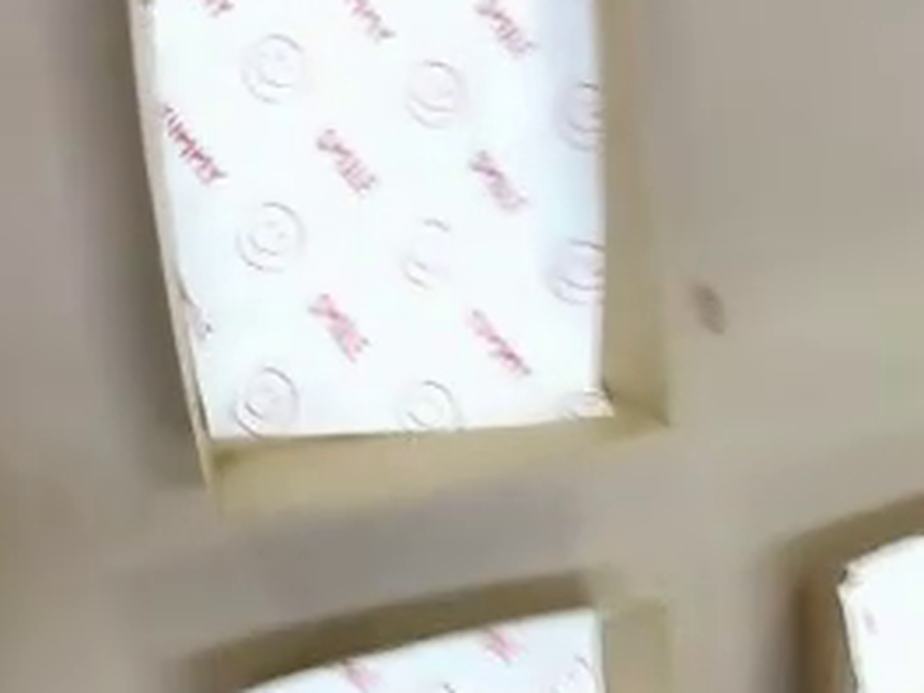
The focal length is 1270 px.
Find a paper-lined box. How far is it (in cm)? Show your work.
Pixel: (407, 243)
Endpoints: (157, 227), (637, 169)
Apparent span = √((637 − 157)² + (227 − 169)²) = 483 px
Physical span ≈ 13.4 cm
Depth = focal length × physical span / apparent span = 1270 × 13.4 / 483 = 35.2 cm
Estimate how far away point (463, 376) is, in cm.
35.1
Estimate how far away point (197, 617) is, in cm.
34.3
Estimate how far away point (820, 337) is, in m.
0.39
